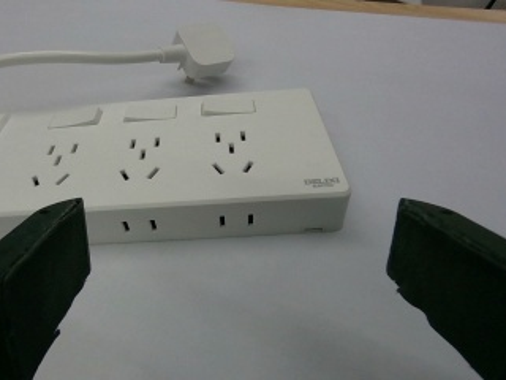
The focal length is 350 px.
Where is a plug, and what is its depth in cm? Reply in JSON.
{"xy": [207, 59], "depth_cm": 24.4}
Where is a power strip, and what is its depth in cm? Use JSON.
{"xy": [201, 167], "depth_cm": 16.1}
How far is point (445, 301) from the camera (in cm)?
7.5
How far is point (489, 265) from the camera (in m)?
0.064
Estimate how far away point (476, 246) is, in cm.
6.8
